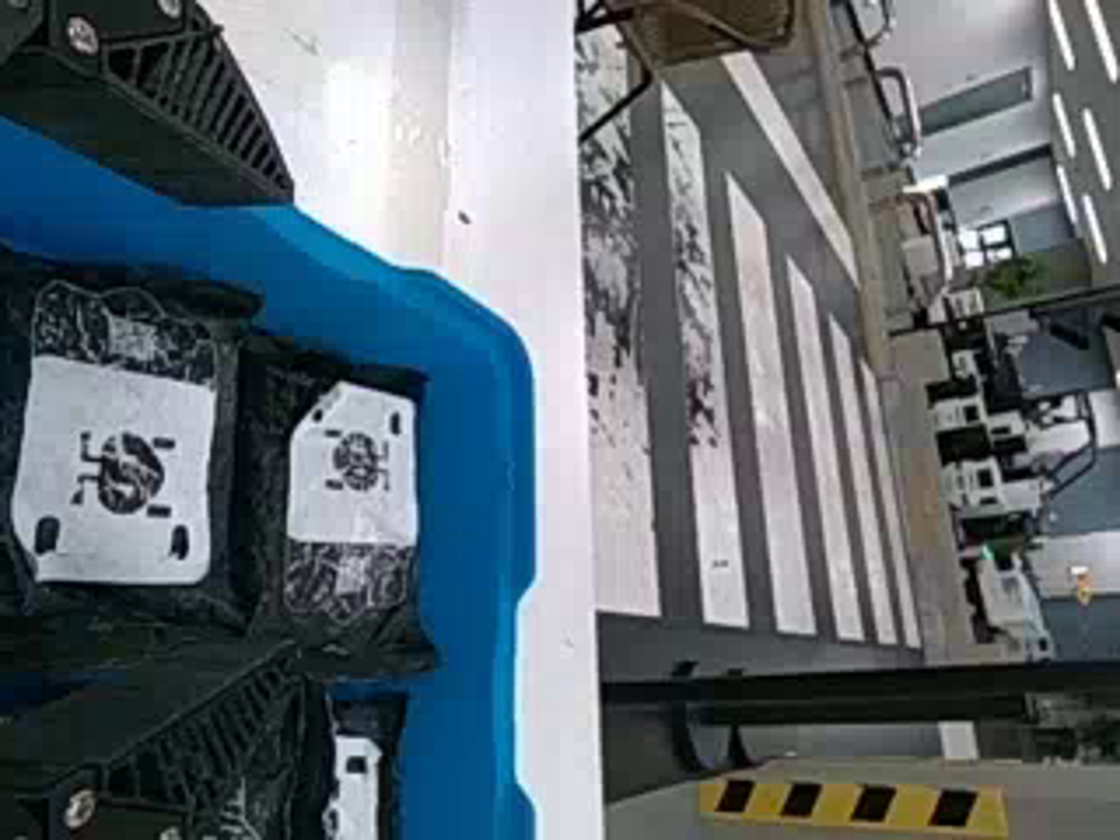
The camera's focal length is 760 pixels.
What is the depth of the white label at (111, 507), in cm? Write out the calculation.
True span ~ 6.4 cm
Edge pixels: (108, 583), (117, 374)
Span in pixels = sqrt((117 - 108)**2 + (583 - 374)**2) = 209 px
Distance from the camera = focal length * true span / span in pixels = 760 * 6.4 / 209 = 23.3 cm
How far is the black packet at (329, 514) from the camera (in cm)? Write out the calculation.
True span ~ 12.8 cm
Edge pixels: (321, 355), (337, 669)
Span in pixels = sqrt((337 - 321)**2 + (669 - 355)**2) = 314 px
Distance from the camera = focal length * true span / span in pixels = 760 * 12.8 / 314 = 31.0 cm
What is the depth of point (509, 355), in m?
0.359
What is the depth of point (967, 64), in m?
6.670
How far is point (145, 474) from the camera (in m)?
0.237
